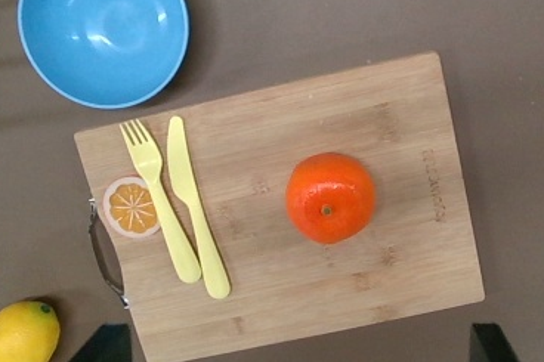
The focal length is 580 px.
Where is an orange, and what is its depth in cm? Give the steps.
Location: (331, 197)
Edges: (331, 152), (331, 243)
Apparent size = 243 - 152 = 91 px
Real size: about 7.4 cm
Distance from the camera = focal length * real size / apparent size = 580 * 7.4 / 91 = 47.2 cm
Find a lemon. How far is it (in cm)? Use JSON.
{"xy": [12, 343], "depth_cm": 50.6}
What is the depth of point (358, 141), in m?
0.506
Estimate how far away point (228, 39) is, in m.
0.505
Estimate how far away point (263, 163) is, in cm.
51.0
